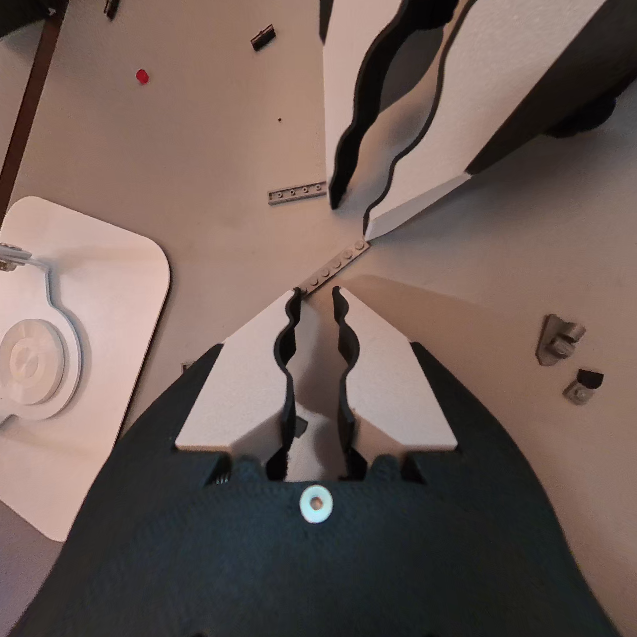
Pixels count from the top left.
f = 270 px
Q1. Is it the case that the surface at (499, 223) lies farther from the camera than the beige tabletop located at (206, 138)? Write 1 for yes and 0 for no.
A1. 0

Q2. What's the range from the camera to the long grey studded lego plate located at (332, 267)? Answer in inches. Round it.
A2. Close to 6 inches.

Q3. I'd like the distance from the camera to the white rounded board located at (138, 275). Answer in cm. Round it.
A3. I'd estimate 18 centimetres.

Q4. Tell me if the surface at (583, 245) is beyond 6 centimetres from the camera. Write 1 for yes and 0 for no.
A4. 1

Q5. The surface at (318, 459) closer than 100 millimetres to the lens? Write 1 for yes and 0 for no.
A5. 0

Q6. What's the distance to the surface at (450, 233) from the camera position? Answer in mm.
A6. Looks like 141 millimetres.

